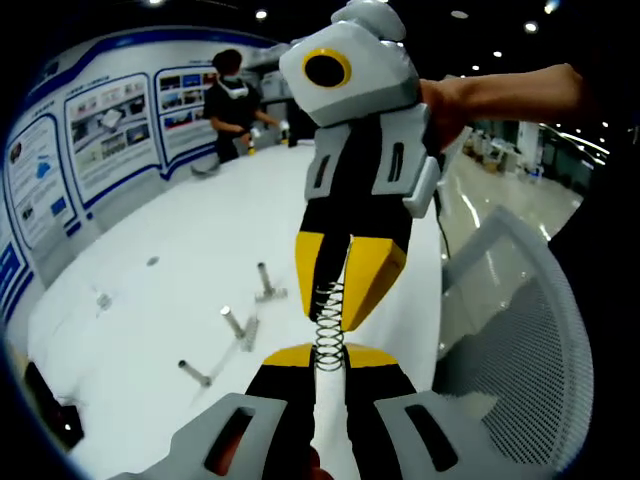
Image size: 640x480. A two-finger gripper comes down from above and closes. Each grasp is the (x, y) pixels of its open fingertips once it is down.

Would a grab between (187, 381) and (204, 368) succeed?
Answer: Yes

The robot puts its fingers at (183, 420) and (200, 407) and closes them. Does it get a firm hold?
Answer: No

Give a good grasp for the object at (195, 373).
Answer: [[189, 385], [203, 364]]

